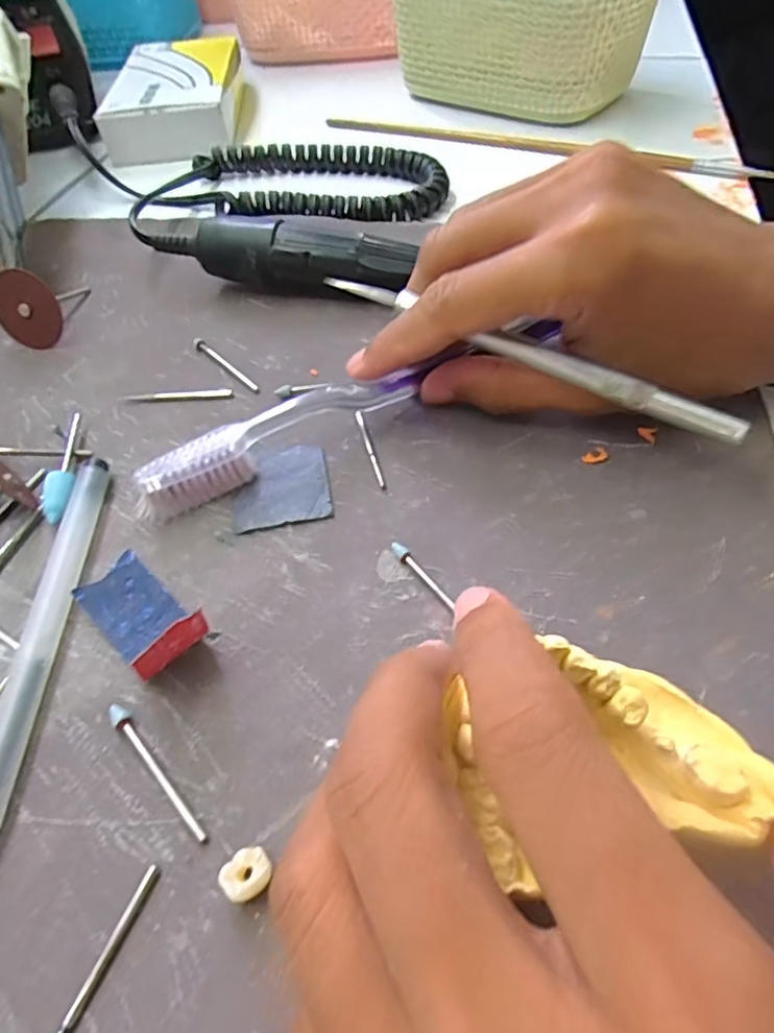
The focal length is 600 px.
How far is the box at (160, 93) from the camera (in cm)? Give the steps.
Edge pixels: (98, 107), (240, 107)
True span ~ 9.9 cm
Apparent span = 240 - 98 = 142 px
Distance from the camera = focal length * true span / apparent span = 600 * 9.9 / 142 = 41.8 cm
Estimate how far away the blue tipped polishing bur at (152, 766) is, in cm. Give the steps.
Edge pixels: (112, 705), (204, 844)
True span ~ 4.0 cm
Apparent span = sqrt((204 - 112)**2 + (844 - 705)**2) = 167 px
Distance from the camera = focal length * true span / apparent span = 600 * 4.0 / 167 = 14.4 cm
